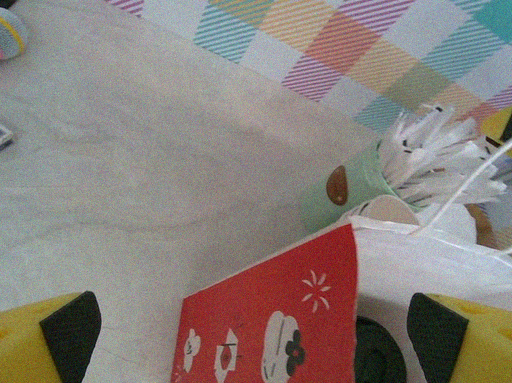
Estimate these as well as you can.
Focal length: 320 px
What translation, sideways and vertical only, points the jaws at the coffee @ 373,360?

Right: 112 mm / down: 193 mm

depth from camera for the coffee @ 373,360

286 mm

